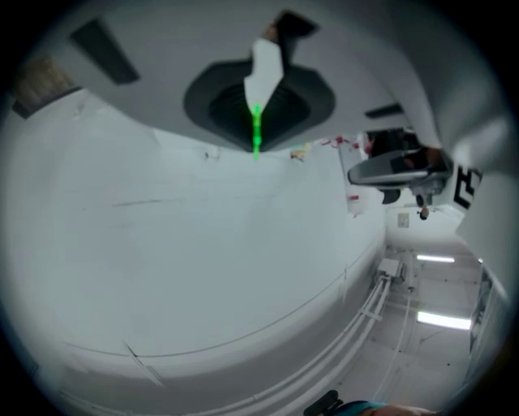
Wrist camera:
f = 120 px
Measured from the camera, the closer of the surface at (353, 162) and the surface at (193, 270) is the surface at (193, 270).
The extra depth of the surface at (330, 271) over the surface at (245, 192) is forty-four centimetres.
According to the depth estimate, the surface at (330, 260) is one hundred twenty centimetres from the camera.
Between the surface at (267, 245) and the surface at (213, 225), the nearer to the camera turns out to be the surface at (213, 225).
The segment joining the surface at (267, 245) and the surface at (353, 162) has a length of one hundred fifty-nine centimetres.
